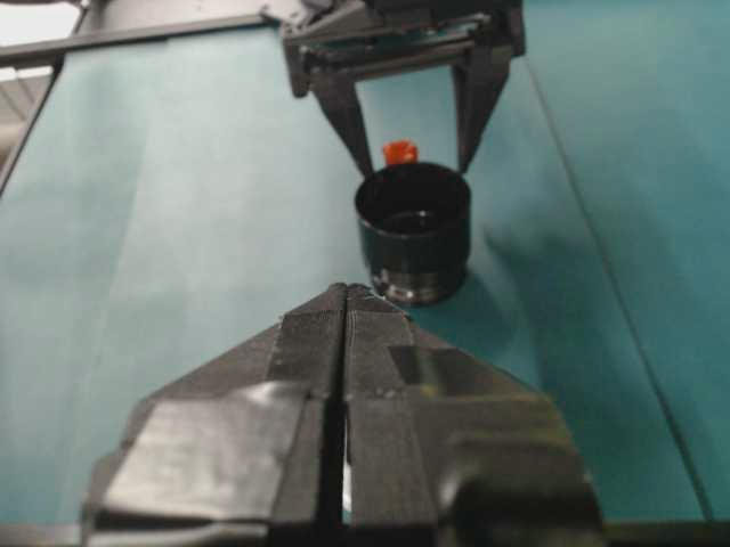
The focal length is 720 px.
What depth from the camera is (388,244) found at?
413 mm

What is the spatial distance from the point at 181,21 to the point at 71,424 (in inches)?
21.90

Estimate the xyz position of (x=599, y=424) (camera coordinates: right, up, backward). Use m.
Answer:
(0.120, -0.064, -0.388)

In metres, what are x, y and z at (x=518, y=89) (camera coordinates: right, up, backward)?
(0.124, 0.195, -0.636)

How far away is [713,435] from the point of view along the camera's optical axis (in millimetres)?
377

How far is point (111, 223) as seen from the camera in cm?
56.0

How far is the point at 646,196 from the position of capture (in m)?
0.517

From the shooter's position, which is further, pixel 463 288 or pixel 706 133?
pixel 706 133

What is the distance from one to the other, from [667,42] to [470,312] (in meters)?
0.396

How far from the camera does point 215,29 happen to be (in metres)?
0.789

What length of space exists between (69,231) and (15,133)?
0.834 feet

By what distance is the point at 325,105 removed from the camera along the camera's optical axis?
41.1 centimetres

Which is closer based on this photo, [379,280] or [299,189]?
[379,280]

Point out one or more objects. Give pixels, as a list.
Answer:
- holder (413, 228)

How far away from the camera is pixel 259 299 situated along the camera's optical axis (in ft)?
1.586

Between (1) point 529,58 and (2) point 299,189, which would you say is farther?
(1) point 529,58

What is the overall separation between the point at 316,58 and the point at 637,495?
0.288 metres

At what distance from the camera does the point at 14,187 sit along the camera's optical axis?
24.02 inches
